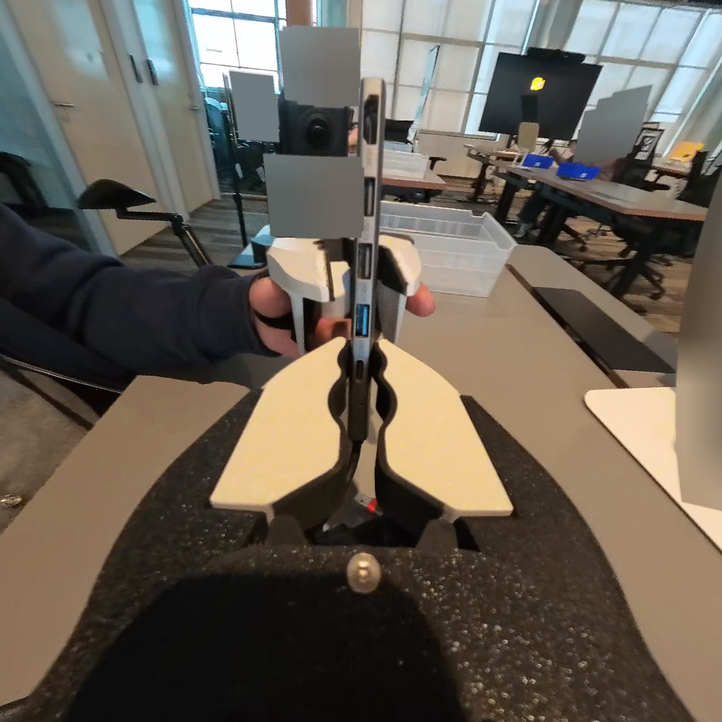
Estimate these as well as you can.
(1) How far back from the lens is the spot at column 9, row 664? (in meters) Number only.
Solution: 0.165
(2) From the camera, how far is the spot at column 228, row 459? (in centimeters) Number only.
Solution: 7.2
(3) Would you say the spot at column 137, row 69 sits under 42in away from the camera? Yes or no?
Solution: no
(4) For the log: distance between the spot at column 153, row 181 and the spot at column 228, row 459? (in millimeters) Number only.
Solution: 3581
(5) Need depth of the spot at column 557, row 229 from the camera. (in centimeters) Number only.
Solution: 297.9
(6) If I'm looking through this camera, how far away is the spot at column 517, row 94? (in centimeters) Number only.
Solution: 483.3
